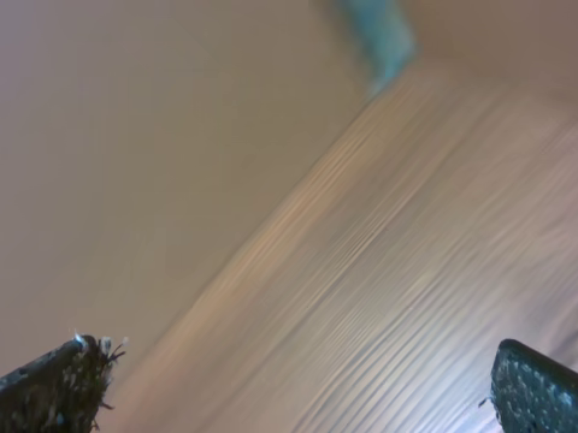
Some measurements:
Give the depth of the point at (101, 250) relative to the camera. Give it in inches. 19.5in
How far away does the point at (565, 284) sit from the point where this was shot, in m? 0.344m
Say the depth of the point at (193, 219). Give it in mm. 538mm
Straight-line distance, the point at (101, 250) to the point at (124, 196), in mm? 79mm
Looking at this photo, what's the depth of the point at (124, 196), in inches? 18.6in
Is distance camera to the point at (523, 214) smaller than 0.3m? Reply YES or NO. NO
